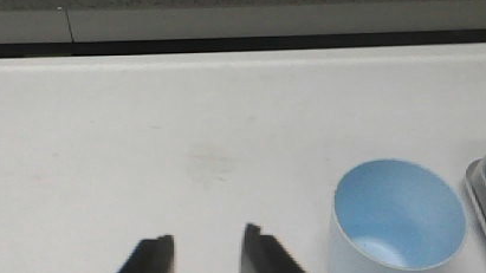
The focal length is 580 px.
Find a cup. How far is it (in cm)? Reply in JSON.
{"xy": [399, 220], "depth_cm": 39.0}
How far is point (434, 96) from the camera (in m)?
0.503
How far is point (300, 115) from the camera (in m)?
0.491
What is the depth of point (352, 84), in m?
0.514
